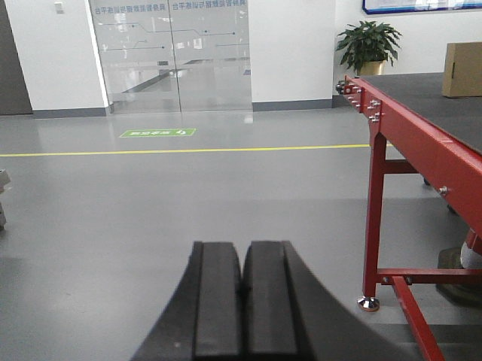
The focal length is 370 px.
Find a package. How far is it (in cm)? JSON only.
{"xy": [461, 69], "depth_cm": 106.3}
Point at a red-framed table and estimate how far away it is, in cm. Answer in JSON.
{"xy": [410, 131], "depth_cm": 88.4}
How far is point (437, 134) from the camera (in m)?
0.77
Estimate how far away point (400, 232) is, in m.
1.80
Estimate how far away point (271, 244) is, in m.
0.12
